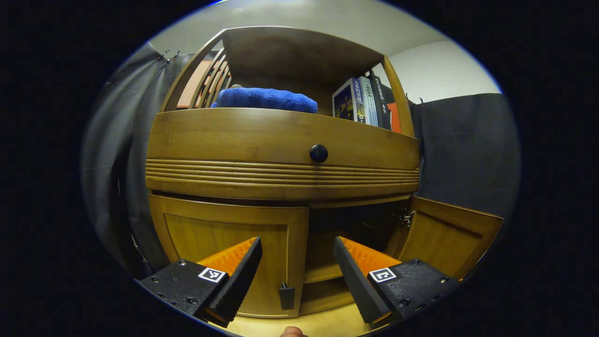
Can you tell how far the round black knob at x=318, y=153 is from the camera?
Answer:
187 mm
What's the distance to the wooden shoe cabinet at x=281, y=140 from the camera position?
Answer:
193 mm
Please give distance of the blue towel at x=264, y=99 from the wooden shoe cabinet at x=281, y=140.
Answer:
87 mm
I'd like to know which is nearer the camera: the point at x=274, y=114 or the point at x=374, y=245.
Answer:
the point at x=274, y=114
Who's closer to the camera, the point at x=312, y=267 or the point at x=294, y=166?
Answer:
the point at x=294, y=166
